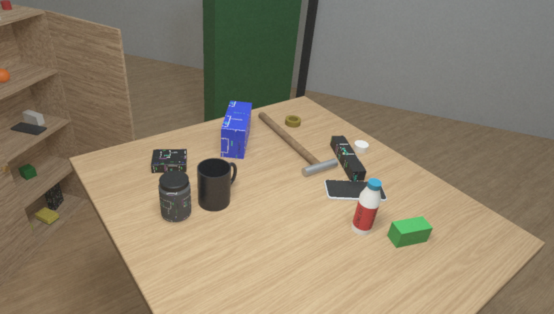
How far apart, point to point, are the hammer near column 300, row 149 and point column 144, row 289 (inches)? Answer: About 22.9 in.
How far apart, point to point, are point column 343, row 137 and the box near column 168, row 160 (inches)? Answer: About 20.7 in.
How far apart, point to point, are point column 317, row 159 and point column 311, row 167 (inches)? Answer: About 1.7 in.
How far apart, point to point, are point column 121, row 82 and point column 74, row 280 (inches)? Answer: About 36.8 in.
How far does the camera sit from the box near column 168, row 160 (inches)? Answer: Close to 40.0 in.
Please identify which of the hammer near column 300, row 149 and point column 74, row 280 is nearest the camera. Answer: The hammer near column 300, row 149 sits closer.
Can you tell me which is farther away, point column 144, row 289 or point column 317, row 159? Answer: Looks like point column 317, row 159.
